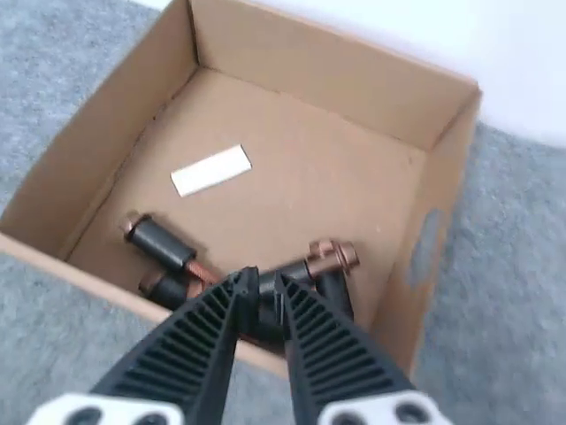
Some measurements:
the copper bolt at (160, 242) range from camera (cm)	22.7
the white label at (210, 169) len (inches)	2.0
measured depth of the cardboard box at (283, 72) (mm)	283
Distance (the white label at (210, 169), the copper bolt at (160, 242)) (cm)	6.4
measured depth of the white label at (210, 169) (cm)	26.8
